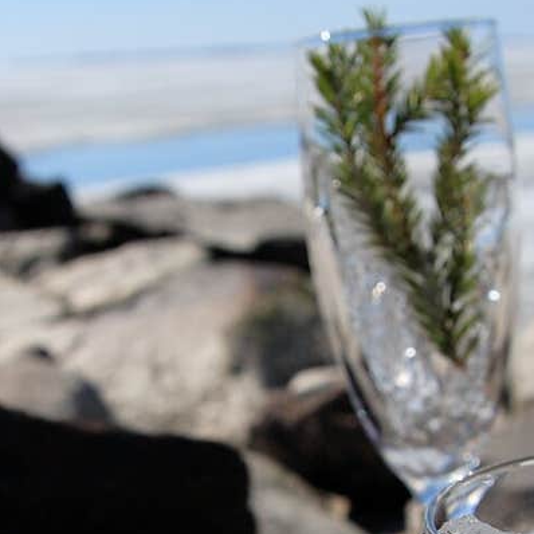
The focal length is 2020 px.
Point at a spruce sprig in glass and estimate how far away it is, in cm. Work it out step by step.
Position in the image: (384, 181)
Edges: (373, 14), (463, 365)
Span in the image = sqrt((463 - 373)^2 + (365 - 14)^2) = 362 px
Real span: about 9.0 cm
Depth = focal length * real span / span in the image = 2020 * 9.0 / 362 = 50.2 cm
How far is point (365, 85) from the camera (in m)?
0.50
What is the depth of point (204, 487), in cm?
57.1
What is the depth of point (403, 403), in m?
0.52
